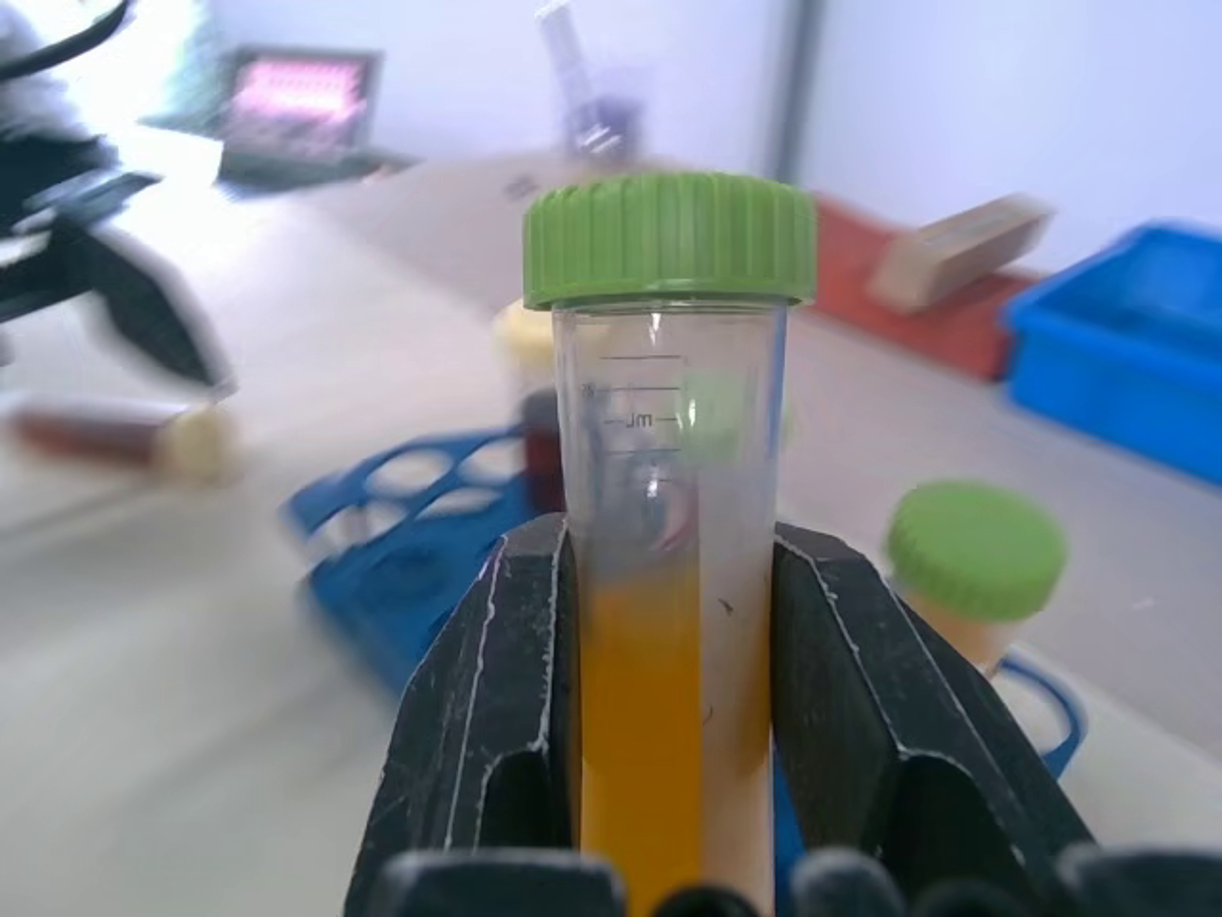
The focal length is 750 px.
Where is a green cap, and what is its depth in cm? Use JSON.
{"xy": [669, 234], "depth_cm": 7.3}
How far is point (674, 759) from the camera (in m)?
0.09
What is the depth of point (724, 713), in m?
0.09
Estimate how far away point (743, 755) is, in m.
0.09
